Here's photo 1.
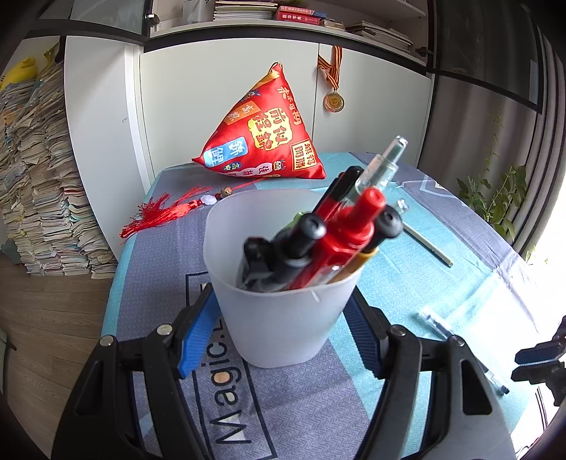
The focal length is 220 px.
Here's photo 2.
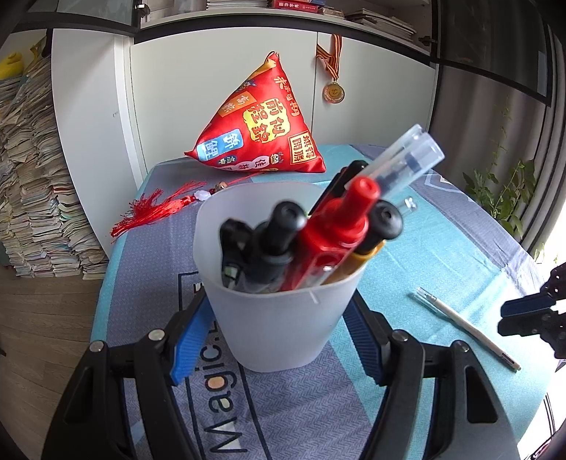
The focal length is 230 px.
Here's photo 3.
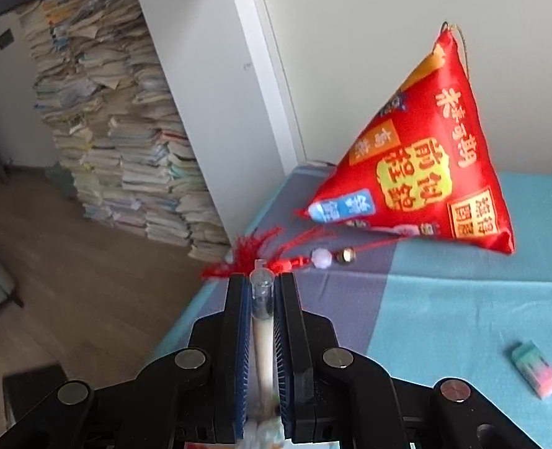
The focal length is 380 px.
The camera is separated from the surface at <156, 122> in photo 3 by 102 cm.
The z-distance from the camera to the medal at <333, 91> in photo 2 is 57 cm.
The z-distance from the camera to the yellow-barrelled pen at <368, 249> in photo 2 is 5 cm.
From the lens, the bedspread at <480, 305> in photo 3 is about 29 cm away.
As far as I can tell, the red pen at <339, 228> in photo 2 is 5 cm from the camera.
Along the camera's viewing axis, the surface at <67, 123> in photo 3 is 127 cm out.
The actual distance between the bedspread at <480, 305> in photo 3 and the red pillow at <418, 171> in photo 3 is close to 13 cm.
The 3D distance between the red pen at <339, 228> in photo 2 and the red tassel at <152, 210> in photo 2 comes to 27 cm.
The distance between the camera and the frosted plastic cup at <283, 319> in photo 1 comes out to 8 cm.
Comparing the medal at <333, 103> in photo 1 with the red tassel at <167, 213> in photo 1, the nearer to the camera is the red tassel.
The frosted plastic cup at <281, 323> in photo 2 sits 7 cm from the camera.
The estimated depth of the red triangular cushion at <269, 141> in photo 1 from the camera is 28 cm.
